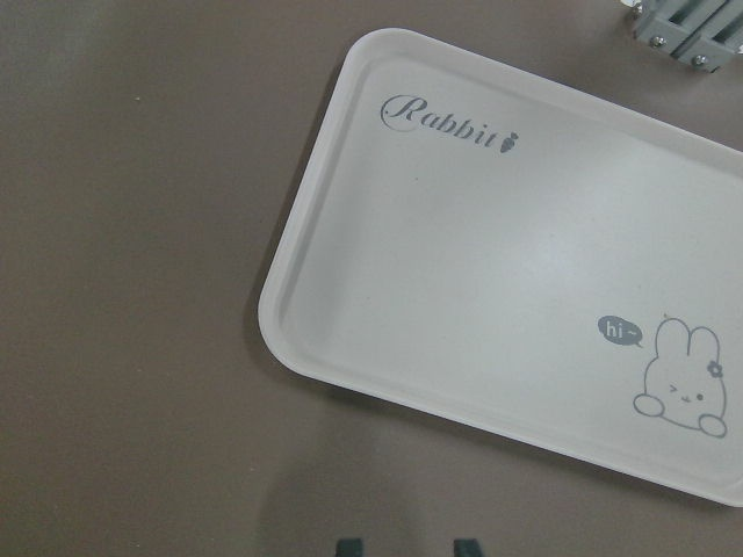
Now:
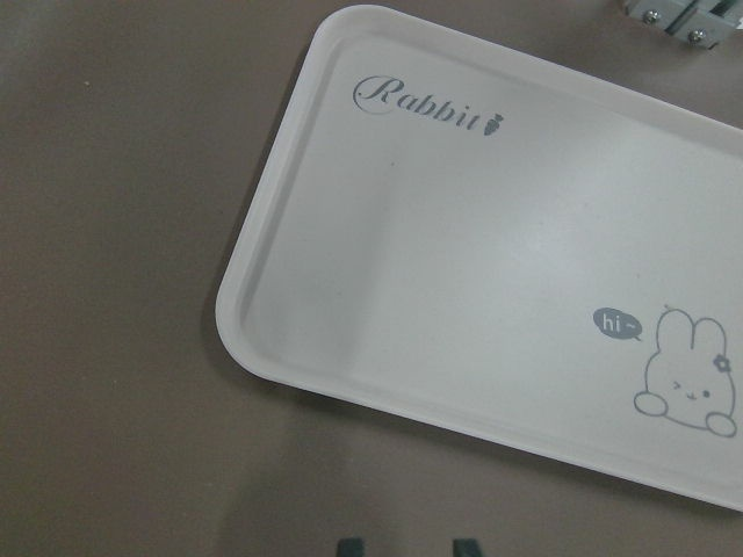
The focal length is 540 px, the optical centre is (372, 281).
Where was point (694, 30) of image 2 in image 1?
[697, 55]
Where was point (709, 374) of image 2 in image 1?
[703, 379]
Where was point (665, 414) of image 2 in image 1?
[662, 415]
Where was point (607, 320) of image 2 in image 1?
[611, 327]
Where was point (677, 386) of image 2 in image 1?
[673, 390]
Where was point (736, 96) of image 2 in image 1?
[735, 119]
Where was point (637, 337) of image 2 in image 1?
[638, 343]
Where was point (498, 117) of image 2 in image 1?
[514, 136]
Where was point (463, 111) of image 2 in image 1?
[482, 130]
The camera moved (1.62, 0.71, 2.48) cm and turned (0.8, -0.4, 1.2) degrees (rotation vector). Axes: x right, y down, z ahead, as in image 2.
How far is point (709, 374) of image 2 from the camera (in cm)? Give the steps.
Same point in image 1: (703, 379)
Lens distortion: small
With the camera's turn undone = (703, 379) rotated by (-0.8, 0.4, -1.2) degrees = (711, 380)
Disparity in y = 380 - 374 = 6 px, too small to triangulate
Depth ≈ 29.3 cm
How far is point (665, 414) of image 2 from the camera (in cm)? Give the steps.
Same point in image 1: (662, 415)
Lens distortion: small
With the camera's turn undone = (662, 415) rotated by (-0.8, 0.4, -1.2) degrees = (671, 417)
Disparity in x = 671 - 665 = 6 px, too small to triangulate
Depth ≈ 28.2 cm
